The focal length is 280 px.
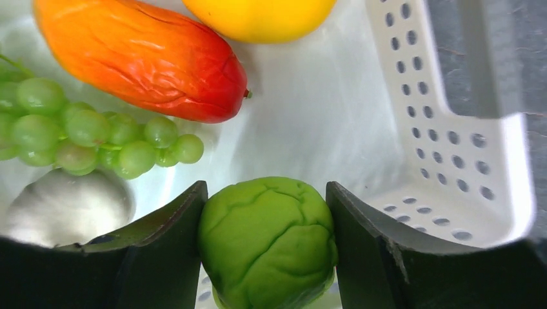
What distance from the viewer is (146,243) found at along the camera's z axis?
72 mm

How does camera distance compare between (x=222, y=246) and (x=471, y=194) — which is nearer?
(x=222, y=246)

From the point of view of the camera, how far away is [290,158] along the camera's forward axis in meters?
0.20

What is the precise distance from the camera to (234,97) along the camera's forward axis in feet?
0.49

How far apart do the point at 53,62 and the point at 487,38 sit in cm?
22.8

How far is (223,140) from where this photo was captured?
7.49 inches

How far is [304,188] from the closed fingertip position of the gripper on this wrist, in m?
0.03

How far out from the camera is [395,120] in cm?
19.9

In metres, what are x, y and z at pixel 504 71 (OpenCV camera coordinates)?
(0.100, -0.036, 0.118)

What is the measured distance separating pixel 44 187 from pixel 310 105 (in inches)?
6.85

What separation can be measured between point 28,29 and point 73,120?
0.08 m

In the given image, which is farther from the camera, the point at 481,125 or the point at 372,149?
the point at 372,149

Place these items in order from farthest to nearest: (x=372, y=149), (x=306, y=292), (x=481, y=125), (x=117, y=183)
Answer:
(x=372, y=149) → (x=117, y=183) → (x=481, y=125) → (x=306, y=292)

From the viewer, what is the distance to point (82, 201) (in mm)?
171

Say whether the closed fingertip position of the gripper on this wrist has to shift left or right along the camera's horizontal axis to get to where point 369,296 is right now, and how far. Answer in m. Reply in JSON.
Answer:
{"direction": "right", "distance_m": 0.031}

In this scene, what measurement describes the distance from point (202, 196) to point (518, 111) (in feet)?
0.48

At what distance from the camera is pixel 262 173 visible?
7.81 inches

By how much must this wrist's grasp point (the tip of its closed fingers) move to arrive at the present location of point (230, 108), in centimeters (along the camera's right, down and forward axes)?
(-2.1, -4.2, 0.1)

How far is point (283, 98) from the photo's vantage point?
0.623 ft

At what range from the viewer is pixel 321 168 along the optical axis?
0.666ft

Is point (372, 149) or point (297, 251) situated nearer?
point (297, 251)

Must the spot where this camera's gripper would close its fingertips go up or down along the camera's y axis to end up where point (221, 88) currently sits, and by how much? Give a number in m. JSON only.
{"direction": "up", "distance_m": 0.051}

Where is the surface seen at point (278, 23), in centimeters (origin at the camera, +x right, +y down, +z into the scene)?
(0.3, -6.6, 13.8)

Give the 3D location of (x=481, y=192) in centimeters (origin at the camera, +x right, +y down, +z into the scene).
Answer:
(11.2, 2.0, 14.8)

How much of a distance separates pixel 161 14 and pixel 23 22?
0.305ft

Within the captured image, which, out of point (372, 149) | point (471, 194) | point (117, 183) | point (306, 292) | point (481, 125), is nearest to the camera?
point (306, 292)

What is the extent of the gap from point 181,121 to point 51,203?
0.297 feet
